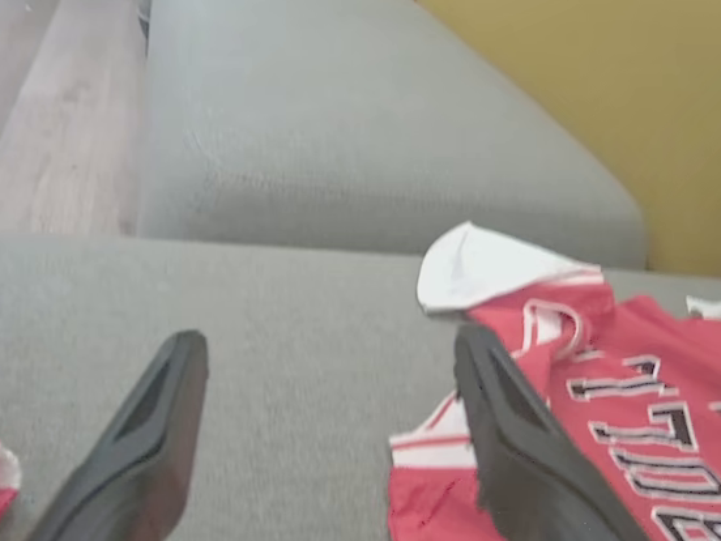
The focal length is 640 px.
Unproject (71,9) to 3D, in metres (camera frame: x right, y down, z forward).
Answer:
(-0.878, -0.794, 1.910)

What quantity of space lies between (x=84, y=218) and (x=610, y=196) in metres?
0.80

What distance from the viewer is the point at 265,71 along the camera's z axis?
2.468ft

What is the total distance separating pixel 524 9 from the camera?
114.5 cm

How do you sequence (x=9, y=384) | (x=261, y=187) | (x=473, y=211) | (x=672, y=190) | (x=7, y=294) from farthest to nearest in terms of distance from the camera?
(x=672, y=190)
(x=473, y=211)
(x=261, y=187)
(x=7, y=294)
(x=9, y=384)

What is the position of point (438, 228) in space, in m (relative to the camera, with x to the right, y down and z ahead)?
(0.079, -0.043, 0.658)

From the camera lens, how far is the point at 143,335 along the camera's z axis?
31.8 centimetres

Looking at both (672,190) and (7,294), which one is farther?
(672,190)

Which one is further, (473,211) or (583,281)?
(473,211)

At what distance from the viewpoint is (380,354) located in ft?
1.15

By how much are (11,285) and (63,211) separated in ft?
2.60

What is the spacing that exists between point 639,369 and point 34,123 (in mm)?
1255

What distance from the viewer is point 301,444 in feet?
0.92

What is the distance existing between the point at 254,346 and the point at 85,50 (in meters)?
1.60

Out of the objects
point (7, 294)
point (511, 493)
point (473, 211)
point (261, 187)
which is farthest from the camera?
point (473, 211)

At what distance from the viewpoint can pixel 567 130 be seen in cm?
99.1

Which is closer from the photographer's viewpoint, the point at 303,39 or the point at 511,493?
the point at 511,493

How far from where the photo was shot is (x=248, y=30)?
2.839ft

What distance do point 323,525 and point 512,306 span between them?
198 millimetres

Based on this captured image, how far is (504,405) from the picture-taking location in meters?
0.09

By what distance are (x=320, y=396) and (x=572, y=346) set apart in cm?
15.1

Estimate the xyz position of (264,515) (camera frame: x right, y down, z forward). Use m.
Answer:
(-0.038, 0.097, 0.247)

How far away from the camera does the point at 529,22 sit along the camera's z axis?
1124mm
